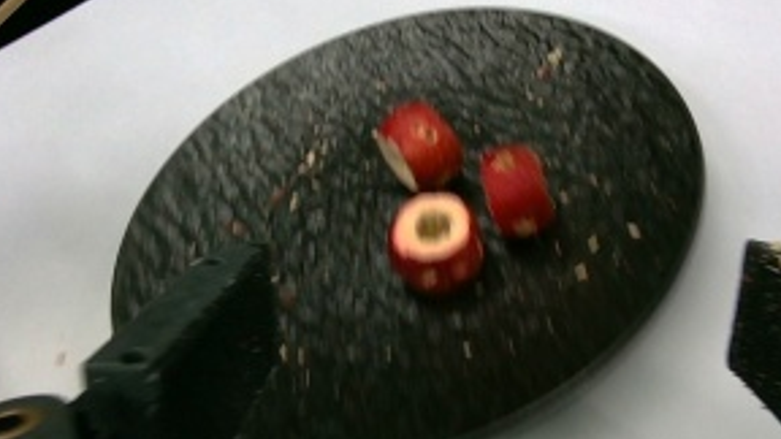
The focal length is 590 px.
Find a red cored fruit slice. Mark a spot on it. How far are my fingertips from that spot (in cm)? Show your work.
Where the fingertips would meet: pixel (498, 251), depth ≈ 11.2 cm
Red cored fruit slice: pixel (435, 231), depth ≈ 18.2 cm
Ahead = object depth - fingertip depth = 18.2 - 11.2 = 7.0 cm
Right of the fingertips ≈ -1.4 cm
Down from the fingertips ≈ -0.2 cm
Distance = √(ahead² + right² + down²) = √(7.0² + (-1.4)² + (-0.2)²) = 7.1 cm
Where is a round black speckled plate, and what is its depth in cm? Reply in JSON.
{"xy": [408, 372], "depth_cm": 16.7}
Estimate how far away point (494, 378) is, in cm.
15.5
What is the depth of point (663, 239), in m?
0.17
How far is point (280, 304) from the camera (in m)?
0.20
